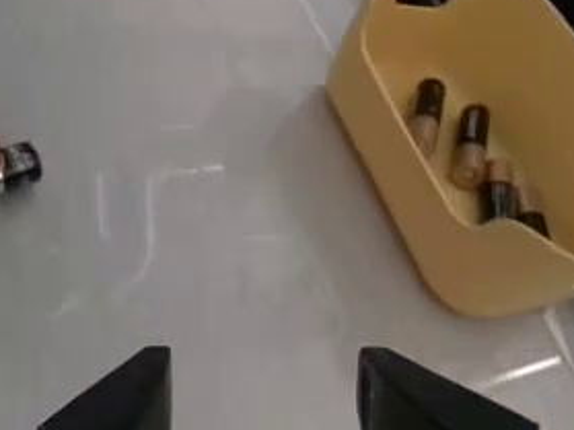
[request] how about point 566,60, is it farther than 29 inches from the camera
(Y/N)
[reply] N.
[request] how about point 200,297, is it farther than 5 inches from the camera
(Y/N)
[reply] Y.
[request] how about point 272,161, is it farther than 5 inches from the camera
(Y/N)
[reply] Y.
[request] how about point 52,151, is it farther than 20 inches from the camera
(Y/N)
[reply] N.
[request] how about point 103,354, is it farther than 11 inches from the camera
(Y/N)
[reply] N.
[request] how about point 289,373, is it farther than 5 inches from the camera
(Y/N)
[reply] Y.
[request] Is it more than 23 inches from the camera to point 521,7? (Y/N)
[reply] N.
